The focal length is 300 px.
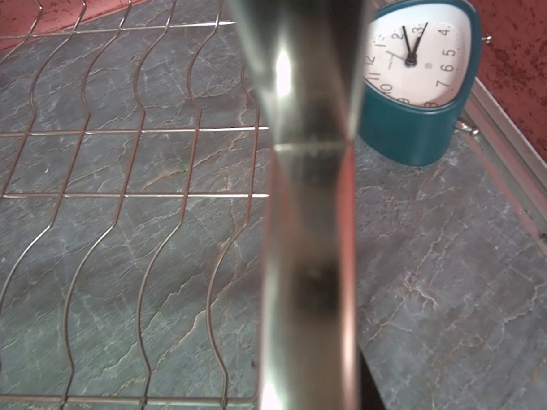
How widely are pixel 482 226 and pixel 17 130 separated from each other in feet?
1.16

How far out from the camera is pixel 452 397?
5.93 inches

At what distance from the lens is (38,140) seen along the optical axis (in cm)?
26.3

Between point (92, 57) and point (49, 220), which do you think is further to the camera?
point (92, 57)

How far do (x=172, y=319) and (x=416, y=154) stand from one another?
17.5cm

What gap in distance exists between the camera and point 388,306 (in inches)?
6.71

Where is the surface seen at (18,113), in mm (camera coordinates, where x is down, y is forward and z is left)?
(-73, 278, 207)

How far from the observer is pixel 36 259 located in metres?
0.23

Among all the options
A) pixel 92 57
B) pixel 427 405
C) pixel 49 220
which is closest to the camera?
pixel 427 405

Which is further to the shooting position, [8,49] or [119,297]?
[8,49]

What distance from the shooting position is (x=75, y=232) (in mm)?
228

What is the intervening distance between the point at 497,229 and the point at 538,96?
0.12 meters

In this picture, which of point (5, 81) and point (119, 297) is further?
point (5, 81)

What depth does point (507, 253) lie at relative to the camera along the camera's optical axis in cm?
16.4

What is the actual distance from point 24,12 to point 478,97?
43.0 cm

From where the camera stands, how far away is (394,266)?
176mm

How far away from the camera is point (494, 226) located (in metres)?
0.17

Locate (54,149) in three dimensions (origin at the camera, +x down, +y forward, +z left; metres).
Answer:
(-0.041, 0.257, 0.166)

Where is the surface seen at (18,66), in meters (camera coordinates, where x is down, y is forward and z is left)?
(-0.118, 0.298, 0.225)

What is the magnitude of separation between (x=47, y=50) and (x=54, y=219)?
16.6cm

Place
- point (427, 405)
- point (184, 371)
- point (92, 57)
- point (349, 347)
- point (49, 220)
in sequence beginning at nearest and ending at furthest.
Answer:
point (349, 347), point (427, 405), point (184, 371), point (49, 220), point (92, 57)

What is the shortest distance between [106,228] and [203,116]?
99 mm

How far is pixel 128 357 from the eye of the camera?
19.3 centimetres
